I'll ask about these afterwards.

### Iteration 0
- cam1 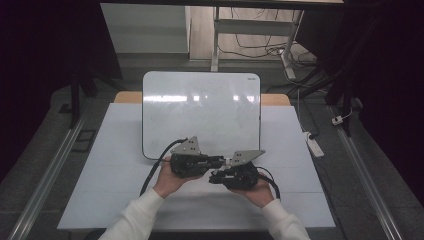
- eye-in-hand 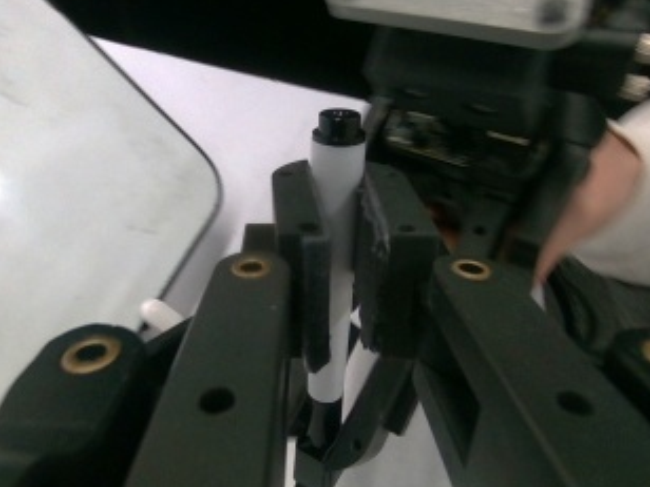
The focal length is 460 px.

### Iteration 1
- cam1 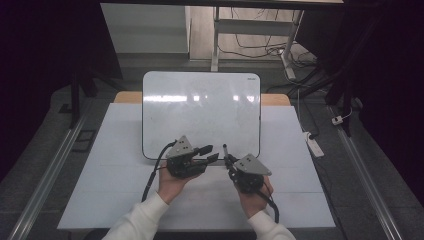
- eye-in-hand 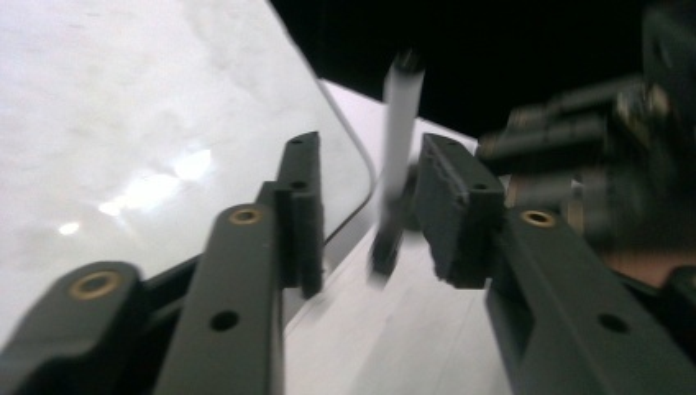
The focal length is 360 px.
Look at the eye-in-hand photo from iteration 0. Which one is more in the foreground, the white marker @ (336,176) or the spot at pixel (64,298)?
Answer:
The white marker @ (336,176)
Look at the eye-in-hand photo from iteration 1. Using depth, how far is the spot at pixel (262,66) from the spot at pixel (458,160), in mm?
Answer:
About 205 mm
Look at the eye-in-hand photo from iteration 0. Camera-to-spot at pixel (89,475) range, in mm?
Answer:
About 51 mm
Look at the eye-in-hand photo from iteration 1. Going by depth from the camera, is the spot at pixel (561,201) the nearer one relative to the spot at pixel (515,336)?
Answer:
No
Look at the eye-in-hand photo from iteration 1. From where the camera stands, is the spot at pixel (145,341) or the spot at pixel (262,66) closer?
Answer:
The spot at pixel (145,341)
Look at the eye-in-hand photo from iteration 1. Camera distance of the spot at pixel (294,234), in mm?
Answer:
About 85 mm
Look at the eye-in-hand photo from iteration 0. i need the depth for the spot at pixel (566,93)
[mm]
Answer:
About 144 mm
